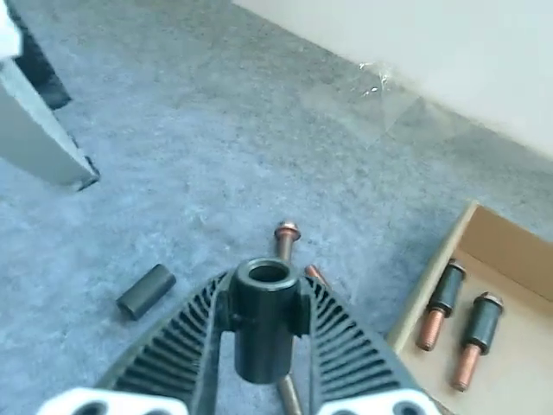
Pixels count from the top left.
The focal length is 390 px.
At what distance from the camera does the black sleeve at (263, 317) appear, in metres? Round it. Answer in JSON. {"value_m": 0.11}
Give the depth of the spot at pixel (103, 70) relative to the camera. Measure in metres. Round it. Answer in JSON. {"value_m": 0.41}
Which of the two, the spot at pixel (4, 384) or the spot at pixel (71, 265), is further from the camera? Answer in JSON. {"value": "spot at pixel (71, 265)"}
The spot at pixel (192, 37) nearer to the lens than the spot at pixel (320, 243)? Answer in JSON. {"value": false}
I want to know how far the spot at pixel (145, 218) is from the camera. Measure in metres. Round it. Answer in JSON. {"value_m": 0.29}
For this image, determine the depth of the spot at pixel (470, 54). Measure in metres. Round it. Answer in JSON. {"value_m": 0.43}
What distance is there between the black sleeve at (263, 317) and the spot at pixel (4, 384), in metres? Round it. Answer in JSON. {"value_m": 0.19}
